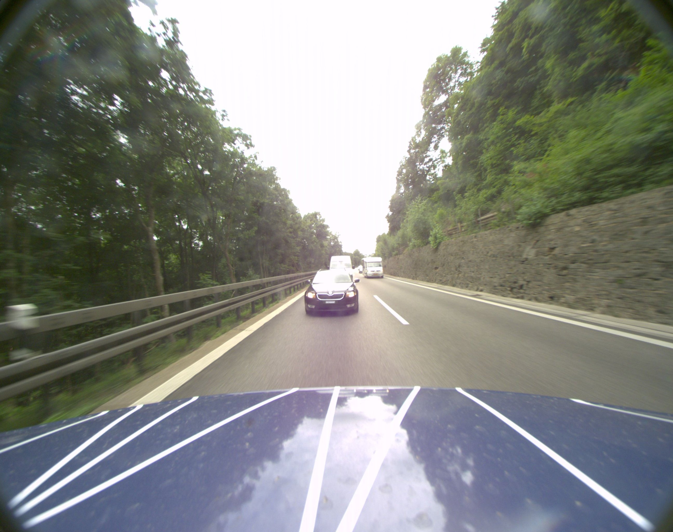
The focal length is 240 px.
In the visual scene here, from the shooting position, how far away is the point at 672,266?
4.92 metres

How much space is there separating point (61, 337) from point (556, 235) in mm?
11915

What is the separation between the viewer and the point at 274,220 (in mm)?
25897

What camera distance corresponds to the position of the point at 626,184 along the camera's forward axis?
684cm

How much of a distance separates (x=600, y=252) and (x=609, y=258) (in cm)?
32

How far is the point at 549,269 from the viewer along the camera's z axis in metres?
7.84

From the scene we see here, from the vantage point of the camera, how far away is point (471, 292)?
12051 mm

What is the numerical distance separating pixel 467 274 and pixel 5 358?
14875 mm

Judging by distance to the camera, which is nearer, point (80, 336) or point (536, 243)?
point (80, 336)

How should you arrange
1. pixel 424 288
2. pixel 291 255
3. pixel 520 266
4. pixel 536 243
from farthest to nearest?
pixel 291 255 → pixel 424 288 → pixel 520 266 → pixel 536 243

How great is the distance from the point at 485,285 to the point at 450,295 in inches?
62.0

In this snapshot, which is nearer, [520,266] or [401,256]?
[520,266]

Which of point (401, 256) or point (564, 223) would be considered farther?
point (401, 256)

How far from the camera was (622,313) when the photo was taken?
5619mm

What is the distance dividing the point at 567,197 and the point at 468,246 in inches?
207

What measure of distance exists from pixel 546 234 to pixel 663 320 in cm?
410

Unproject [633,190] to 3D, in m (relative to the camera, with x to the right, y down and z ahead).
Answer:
(7.87, -2.08, 6.29)

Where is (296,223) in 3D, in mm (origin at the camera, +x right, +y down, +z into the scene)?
(-5733, -6302, 32915)

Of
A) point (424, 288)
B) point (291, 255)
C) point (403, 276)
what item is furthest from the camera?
point (291, 255)

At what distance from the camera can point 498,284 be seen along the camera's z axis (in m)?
10.1

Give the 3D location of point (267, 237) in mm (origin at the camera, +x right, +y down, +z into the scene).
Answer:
(-8042, -3580, 26904)

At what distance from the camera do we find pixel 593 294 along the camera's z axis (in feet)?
20.9

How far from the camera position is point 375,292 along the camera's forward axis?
14263mm
